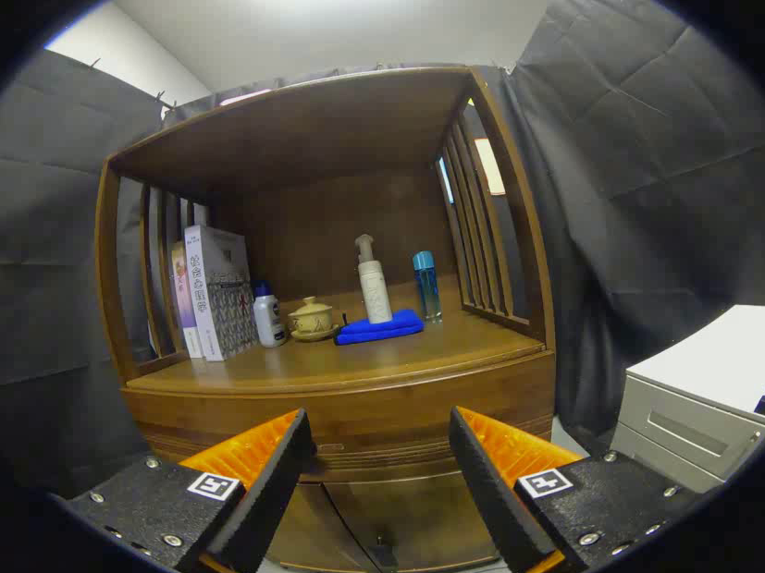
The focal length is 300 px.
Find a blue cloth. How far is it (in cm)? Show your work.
Position in the image: (363, 331)
Endpoints: (338, 334), (419, 319)
Size in the image = sqrt((419 - 338)**2 + (334 - 319)**2) = 82 px
Real size ~ 13.0 cm
Depth = focal length * real size / size in the image = 300 * 13.0 / 82 = 47.6 cm
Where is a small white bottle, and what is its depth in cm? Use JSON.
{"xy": [375, 292], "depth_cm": 54.7}
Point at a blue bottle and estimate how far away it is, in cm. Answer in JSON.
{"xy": [425, 260], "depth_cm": 52.9}
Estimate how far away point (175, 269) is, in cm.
46.6
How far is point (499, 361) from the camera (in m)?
0.282
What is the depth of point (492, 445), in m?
0.104
